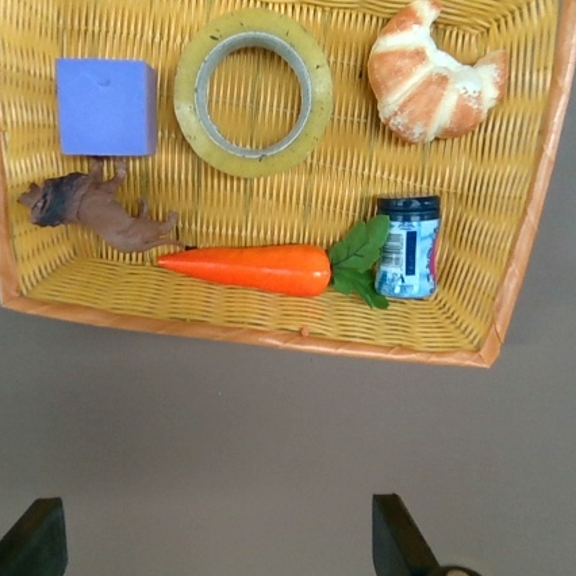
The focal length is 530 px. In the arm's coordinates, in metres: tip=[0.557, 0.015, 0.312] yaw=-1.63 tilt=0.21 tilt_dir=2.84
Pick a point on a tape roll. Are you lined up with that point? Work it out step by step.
Tape roll: at (249, 27)
Where the gripper would land: (255, 278)
Error right in the image: about -0.001 m
Error up in the image: about 0.181 m
Image right, in the arm's axes = (cos(yaw), sin(yaw)) = (cos(-1.63), sin(-1.63)) = (-0.059, -0.998)
Image up, in the arm's axes = (-sin(yaw), cos(yaw)) = (0.998, -0.059)
Move = error right * image right + error up * image up = -0.001 * (-0.059, -0.998) + 0.181 * (0.998, -0.059) = (0.181, -0.010) m
Goal = tip + move = (0.557, 0.015) + (0.181, -0.010) = (0.738, 0.005) m
Distance to move = sqrt(0.181^2 + (-0.010)^2) = 0.181 m
Lined up (within 0.02 m)? 0.181 >= 0.02, so no
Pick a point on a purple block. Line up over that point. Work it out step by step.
Purple block: at (106, 95)
Where the gripper would land: (255, 278)
Error right in the image: about -0.098 m
Error up in the image: about 0.139 m
Image right, in the arm's axes = (cos(yaw), sin(yaw)) = (cos(-1.63), sin(-1.63)) = (-0.059, -0.998)
Image up, in the arm's axes = (-sin(yaw), cos(yaw)) = (0.998, -0.059)
Move = error right * image right + error up * image up = -0.098 * (-0.059, -0.998) + 0.139 * (0.998, -0.059) = (0.145, 0.090) m
Goal = tip + move = (0.557, 0.015) + (0.145, 0.090) = (0.702, 0.105) m
Distance to move = sqrt(0.145^2 + 0.090^2) = 0.171 m
Lined up to begin with (within 0.02 m)? 0.171 >= 0.02, so no
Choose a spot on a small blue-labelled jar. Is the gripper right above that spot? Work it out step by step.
Small blue-labelled jar: at (406, 267)
Where the gripper would land: (255, 278)
Error right in the image: about 0.119 m
Error up in the image: about 0.013 m
Image right, in the arm's axes = (cos(yaw), sin(yaw)) = (cos(-1.63), sin(-1.63)) = (-0.059, -0.998)
Image up, in the arm's axes = (-sin(yaw), cos(yaw)) = (0.998, -0.059)
Move = error right * image right + error up * image up = 0.119 * (-0.059, -0.998) + 0.013 * (0.998, -0.059) = (0.006, -0.120) m
Goal = tip + move = (0.557, 0.015) + (0.006, -0.120) = (0.563, -0.105) m
Distance to move = sqrt(0.006^2 + (-0.120)^2) = 0.120 m
Lined up (within 0.02 m)? 0.120 >= 0.02, so no
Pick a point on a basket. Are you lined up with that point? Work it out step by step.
Basket: at (490, 175)
Where the gripper would land: (255, 278)
Error right in the image: about 0.186 m
Error up in the image: about 0.080 m
Image right, in the arm's axes = (cos(yaw), sin(yaw)) = (cos(-1.63), sin(-1.63)) = (-0.059, -0.998)
Image up, in the arm's axes = (-sin(yaw), cos(yaw)) = (0.998, -0.059)
Move = error right * image right + error up * image up = 0.186 * (-0.059, -0.998) + 0.080 * (0.998, -0.059) = (0.069, -0.190) m
Goal = tip + move = (0.557, 0.015) + (0.069, -0.190) = (0.626, -0.175) m
Distance to move = sqrt(0.069^2 + (-0.190)^2) = 0.202 m
Lined up (within 0.02 m)? 0.202 >= 0.02, so no
